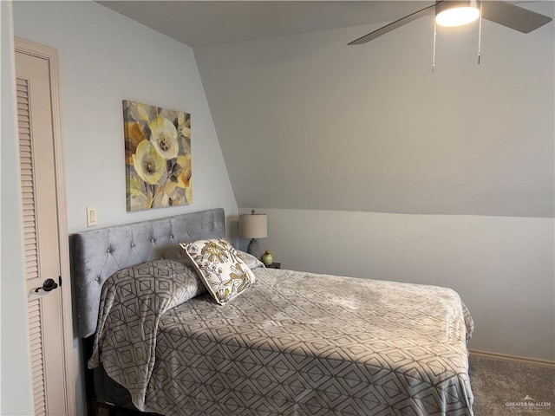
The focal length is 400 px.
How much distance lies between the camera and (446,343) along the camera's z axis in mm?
1907

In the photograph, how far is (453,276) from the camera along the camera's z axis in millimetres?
3477

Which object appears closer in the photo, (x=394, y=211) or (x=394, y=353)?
(x=394, y=353)

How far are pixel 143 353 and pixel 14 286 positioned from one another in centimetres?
173

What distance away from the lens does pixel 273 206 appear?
13.4 feet

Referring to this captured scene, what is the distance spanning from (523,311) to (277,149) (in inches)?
97.5

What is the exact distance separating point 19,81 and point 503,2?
214cm

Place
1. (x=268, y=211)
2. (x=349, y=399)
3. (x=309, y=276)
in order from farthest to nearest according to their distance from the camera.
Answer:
(x=268, y=211) > (x=309, y=276) > (x=349, y=399)

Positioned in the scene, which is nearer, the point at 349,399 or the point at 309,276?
the point at 349,399

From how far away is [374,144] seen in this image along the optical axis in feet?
10.7

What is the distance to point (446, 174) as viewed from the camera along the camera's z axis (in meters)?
3.24

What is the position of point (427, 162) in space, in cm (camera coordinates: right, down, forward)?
(122, -37, 323)

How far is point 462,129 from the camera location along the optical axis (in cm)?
295

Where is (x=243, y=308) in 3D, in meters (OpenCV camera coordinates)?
(-0.21, 0.61, 2.40)

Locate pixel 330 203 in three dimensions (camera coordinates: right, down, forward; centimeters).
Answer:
(51, -5, 382)

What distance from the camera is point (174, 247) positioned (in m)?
2.91

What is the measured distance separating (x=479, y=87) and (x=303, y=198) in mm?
1789

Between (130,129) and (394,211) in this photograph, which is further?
(394,211)

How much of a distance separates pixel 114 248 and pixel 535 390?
300cm

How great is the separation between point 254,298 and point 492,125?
2085 mm

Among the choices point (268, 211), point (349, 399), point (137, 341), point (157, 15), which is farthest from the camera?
point (268, 211)

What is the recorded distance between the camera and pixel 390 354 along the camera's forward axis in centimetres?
180

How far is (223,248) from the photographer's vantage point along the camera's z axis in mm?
2766
